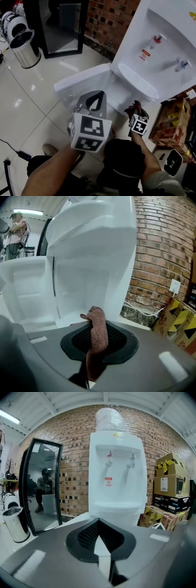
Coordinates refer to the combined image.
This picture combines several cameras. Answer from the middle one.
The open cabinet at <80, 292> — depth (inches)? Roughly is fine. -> about 14 inches
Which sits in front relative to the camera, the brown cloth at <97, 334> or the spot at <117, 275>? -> the brown cloth at <97, 334>
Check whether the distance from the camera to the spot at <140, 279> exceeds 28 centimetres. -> yes
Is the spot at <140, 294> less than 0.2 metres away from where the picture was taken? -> no
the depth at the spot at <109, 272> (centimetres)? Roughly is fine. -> about 28 centimetres
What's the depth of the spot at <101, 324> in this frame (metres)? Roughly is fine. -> about 0.09 metres
